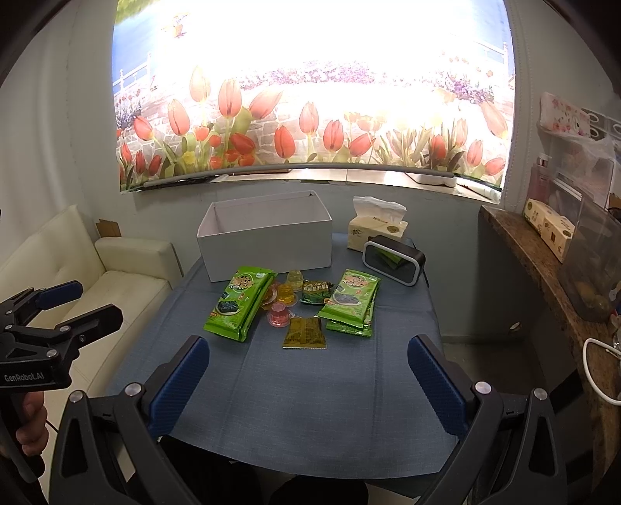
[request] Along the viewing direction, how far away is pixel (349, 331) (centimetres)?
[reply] The depth is 39.6 cm.
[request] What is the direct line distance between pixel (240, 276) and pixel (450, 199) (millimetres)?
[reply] roughly 664 mm
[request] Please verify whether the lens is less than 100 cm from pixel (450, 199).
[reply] Yes
